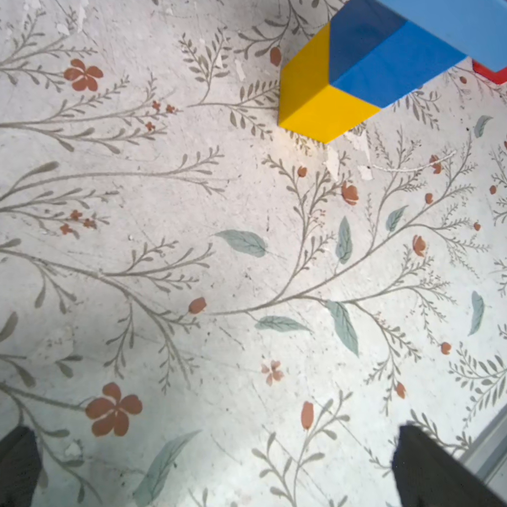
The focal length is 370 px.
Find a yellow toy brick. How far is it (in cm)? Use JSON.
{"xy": [322, 111], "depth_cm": 17.8}
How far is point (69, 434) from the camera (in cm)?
12.8
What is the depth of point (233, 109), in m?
0.182
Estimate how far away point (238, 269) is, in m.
0.167
